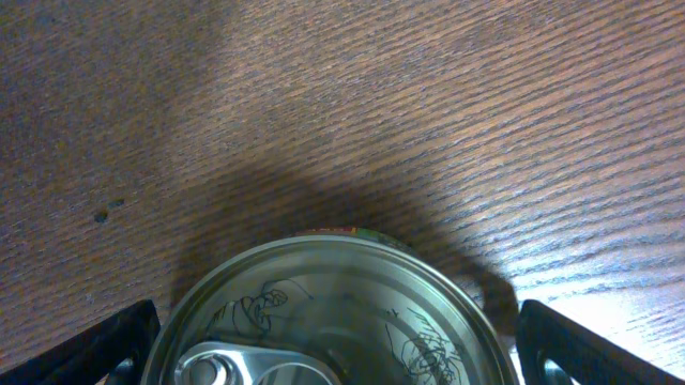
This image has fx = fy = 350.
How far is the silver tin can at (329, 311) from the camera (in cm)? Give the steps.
True size ≈ 2.7 cm
Edge pixels: (329, 229), (329, 360)
Apparent size = 360 − 229 = 131 px
Distance = focal length × true size ÷ apparent size = 350 × 2.7 ÷ 131 = 7.2 cm
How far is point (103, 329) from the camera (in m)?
0.074
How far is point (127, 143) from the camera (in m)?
0.106
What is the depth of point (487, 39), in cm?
10.2
